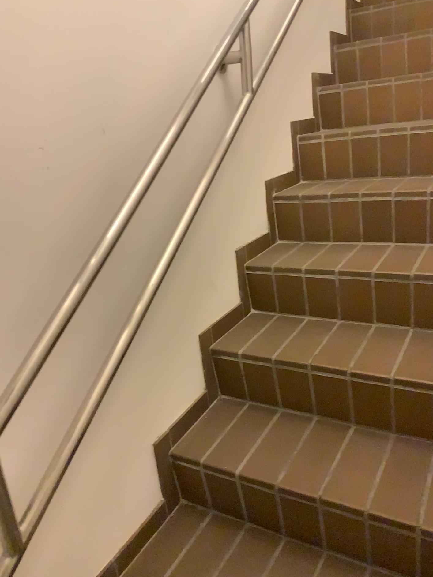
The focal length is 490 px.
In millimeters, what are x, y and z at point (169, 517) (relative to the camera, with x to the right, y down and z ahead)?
(-126, 619, 1327)

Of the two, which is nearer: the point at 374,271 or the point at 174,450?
the point at 174,450

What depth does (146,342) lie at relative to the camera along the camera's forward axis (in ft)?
4.03

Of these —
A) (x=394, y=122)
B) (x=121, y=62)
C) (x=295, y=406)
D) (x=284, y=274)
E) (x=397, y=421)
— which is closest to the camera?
(x=121, y=62)

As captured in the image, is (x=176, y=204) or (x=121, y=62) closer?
(x=121, y=62)

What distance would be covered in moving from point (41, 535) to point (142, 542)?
1.13 feet

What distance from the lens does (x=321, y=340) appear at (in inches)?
56.4

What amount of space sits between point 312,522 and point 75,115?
3.48ft

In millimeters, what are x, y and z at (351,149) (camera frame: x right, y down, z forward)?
(528, -543, 1912)

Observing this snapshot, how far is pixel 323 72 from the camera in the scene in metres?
2.20

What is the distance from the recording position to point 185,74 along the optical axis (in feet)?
4.22

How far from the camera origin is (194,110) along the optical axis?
52.3 inches

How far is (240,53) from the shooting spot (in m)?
1.52

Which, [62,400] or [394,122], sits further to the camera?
[394,122]

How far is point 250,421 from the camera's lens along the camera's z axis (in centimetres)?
141

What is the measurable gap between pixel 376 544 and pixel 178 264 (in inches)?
32.2

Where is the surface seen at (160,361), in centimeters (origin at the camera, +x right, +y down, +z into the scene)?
(-15, 19, 128)

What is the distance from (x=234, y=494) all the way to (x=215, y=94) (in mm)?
1116

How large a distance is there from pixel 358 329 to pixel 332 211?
0.48 metres

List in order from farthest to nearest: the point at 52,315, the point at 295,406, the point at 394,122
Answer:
the point at 394,122 → the point at 295,406 → the point at 52,315

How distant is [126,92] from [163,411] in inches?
31.6

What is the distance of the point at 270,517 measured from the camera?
1266 millimetres

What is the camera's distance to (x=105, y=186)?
1073 mm
